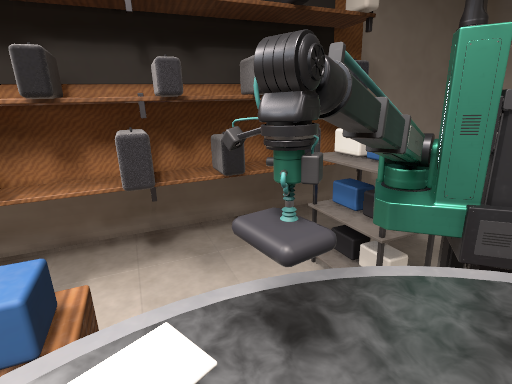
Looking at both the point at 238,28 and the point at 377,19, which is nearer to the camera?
the point at 238,28

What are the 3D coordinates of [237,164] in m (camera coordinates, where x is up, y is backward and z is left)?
(0.227, -2.442, 0.153)

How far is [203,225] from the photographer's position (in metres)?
3.384

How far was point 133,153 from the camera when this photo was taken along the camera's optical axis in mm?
2017

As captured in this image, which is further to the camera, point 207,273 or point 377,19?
point 377,19

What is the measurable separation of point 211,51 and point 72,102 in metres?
1.253

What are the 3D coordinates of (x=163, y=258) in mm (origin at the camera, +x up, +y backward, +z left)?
(-599, -2665, 833)

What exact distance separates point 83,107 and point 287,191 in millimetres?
2573

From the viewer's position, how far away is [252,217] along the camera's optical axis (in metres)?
0.410

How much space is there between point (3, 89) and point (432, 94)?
200.53 inches

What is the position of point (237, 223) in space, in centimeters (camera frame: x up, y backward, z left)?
(-4.3, -40.4, 2.5)

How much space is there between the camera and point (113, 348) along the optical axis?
0.454 meters

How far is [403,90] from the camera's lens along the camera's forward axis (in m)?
4.203

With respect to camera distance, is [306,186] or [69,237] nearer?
[69,237]

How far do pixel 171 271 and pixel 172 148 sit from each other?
1.106 metres

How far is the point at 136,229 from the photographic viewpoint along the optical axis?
126.13 inches

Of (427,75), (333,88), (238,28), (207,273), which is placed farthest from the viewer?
(427,75)

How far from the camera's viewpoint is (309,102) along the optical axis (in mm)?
336

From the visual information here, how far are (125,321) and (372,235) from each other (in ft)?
5.168

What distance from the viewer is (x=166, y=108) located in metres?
2.644

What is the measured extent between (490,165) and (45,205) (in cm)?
332.1

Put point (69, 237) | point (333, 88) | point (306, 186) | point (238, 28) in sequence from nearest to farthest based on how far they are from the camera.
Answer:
point (333, 88)
point (238, 28)
point (69, 237)
point (306, 186)

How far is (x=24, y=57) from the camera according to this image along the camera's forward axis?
1716 mm
